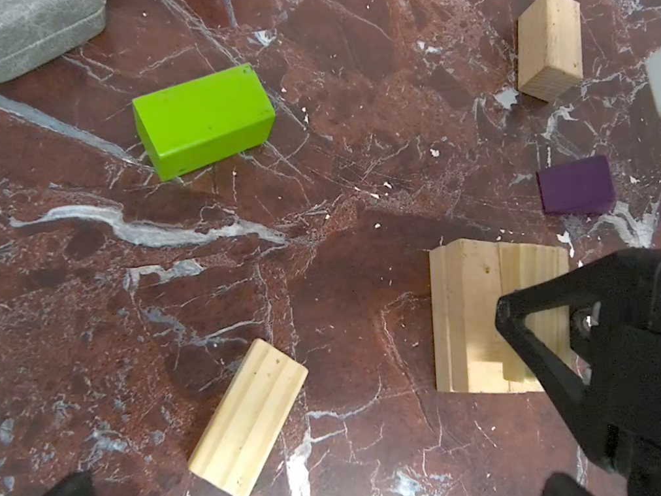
Camera stays still; the lime-green block seen at (209, 117) moves. Right or left to be horizontally centred?

right

Does the width of the wood block seen at (236, 444) exceed 0.5 inches? Answer yes or no.

yes

Versus the purple block seen at (575, 185), is the wood block seen at (236, 444) further right or further left in the image?

left

quick depth q: does the wood block seen at (236, 444) need to go farther from the cam or closer to the cam to get to the purple block seen at (575, 185)?

farther

With the wood block seen at (236, 444) as the reference, is the lime-green block seen at (209, 117) down or up on screen?

up

Going by the picture alone, is the purple block seen at (575, 185) up or down from the wood block seen at (236, 444)? One word.

up

